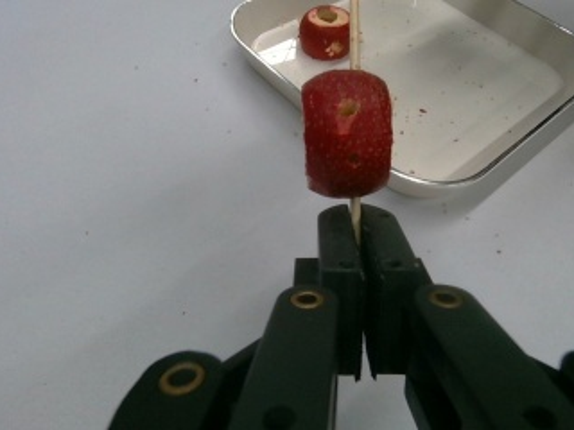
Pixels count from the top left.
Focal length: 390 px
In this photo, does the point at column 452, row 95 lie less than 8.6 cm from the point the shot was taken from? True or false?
false
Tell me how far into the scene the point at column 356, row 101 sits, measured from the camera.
8.0 cm
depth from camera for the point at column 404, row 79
19.8 cm
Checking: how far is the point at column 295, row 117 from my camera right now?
18.6 cm
